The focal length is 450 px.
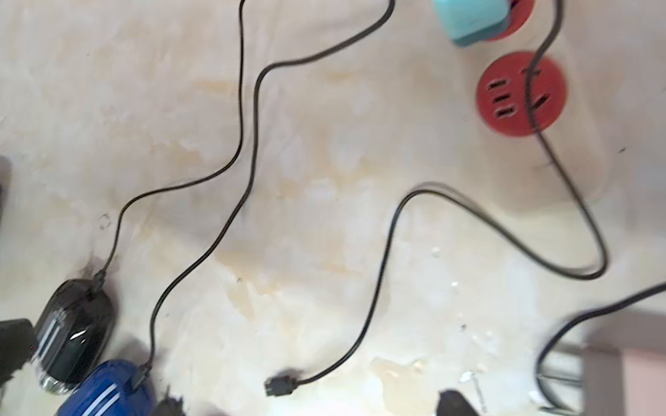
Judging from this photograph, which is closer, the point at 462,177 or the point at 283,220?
the point at 462,177

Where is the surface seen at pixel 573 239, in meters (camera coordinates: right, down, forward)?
(0.111, 0.012, 0.216)

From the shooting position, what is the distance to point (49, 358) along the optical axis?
31.9 centimetres

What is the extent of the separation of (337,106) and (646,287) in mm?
175

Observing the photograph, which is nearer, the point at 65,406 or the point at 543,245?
the point at 543,245

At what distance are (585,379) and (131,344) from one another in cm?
28.7

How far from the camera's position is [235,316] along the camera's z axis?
293mm

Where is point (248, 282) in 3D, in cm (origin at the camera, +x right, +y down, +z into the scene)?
(-5.5, 4.3, 29.2)

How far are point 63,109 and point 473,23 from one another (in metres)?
0.376

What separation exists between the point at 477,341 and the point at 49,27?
0.467 meters

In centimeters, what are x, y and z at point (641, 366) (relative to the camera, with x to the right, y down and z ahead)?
(11.4, 5.4, 17.9)

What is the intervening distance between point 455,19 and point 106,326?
30.2 centimetres

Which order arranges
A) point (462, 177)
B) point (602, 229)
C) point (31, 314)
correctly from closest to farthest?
point (602, 229)
point (462, 177)
point (31, 314)

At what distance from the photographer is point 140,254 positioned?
0.336 m

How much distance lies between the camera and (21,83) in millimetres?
436

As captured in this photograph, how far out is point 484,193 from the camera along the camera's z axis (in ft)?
0.768

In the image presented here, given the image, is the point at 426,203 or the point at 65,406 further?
the point at 65,406

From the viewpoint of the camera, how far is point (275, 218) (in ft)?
0.942

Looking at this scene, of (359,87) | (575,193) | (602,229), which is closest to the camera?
(575,193)

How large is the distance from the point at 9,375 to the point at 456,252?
20.9 centimetres

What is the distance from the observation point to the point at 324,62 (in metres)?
0.283

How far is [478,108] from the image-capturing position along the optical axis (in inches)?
8.26

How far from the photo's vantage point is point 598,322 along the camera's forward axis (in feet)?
0.686
